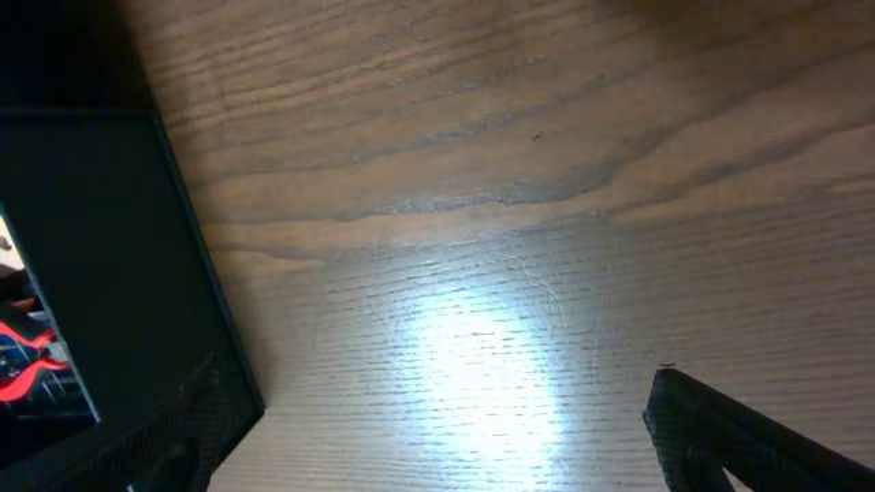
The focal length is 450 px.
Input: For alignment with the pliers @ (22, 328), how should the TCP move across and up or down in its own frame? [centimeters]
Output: It's 22.5 cm left and 7.0 cm down in the gripper's frame.
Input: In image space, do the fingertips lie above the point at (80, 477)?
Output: Yes.
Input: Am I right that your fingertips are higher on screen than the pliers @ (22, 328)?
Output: No.
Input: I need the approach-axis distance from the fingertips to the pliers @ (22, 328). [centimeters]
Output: Roughly 12.6 cm.
